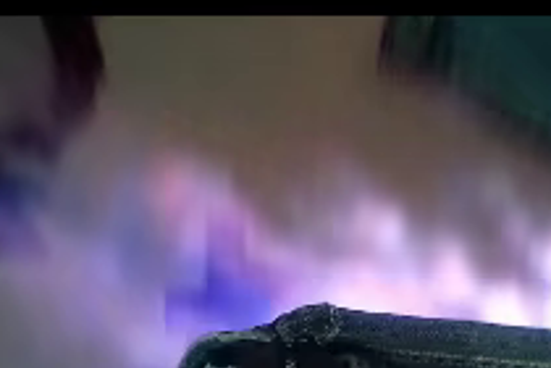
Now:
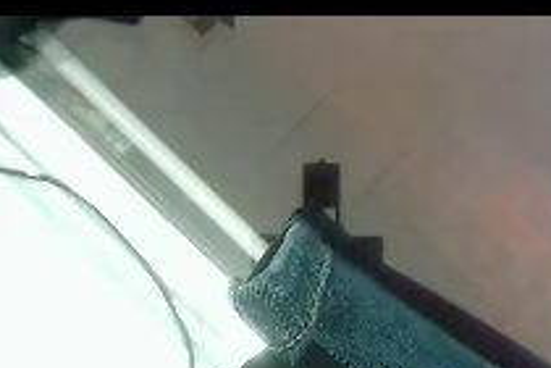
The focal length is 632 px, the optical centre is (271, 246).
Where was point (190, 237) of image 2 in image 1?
out of view
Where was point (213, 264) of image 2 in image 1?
out of view
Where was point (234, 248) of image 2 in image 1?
out of view
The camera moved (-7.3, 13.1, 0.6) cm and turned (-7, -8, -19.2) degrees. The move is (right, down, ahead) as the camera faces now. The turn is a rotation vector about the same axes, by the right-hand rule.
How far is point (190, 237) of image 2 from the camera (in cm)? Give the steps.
Same point in image 1: out of view, so can't triangulate
Depth by eye ≈ 38.6 cm
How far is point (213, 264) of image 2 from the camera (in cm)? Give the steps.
Same point in image 1: out of view, so can't triangulate
Depth by eye ≈ 38.8 cm
